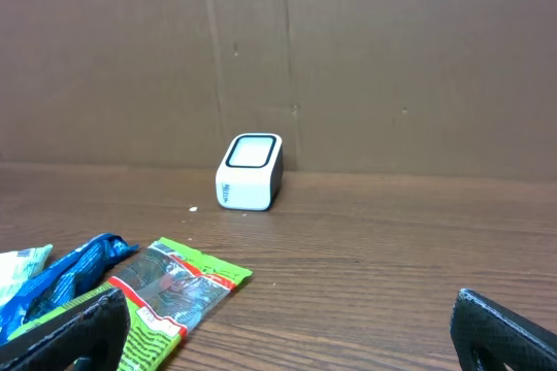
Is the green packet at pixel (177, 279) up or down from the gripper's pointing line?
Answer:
down
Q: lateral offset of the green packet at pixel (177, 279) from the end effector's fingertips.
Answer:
0.121 m left
